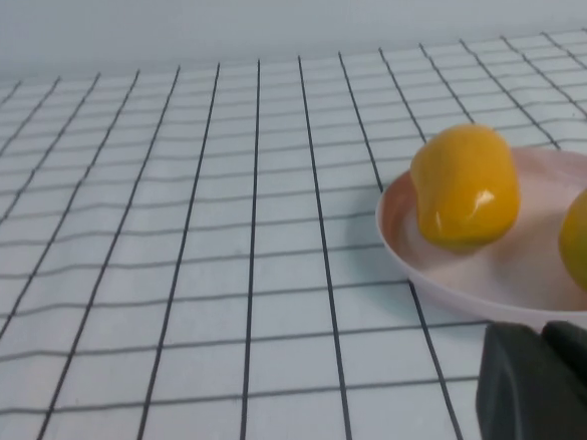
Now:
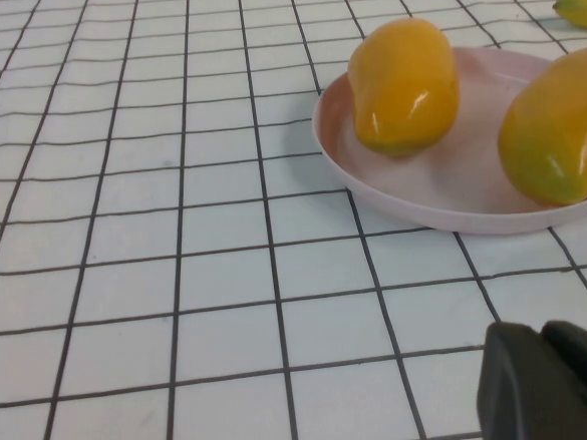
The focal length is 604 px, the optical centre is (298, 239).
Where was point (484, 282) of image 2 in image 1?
hidden
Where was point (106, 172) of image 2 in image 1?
[183, 260]
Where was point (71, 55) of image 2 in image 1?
[153, 153]
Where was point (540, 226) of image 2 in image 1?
out of view
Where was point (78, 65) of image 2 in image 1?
[159, 162]
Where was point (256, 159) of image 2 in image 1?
[321, 250]
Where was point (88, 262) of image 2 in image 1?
[165, 344]
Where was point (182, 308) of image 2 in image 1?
[250, 389]
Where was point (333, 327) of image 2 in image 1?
[398, 417]
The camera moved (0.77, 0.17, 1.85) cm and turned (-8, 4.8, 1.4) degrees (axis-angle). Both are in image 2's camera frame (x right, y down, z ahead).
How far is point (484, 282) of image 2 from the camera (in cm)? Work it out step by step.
In image 1: hidden, so can't triangulate
Depth by eye: about 29.1 cm
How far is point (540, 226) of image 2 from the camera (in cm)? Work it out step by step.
In image 1: out of view, so can't triangulate
Depth by eye: about 30.4 cm
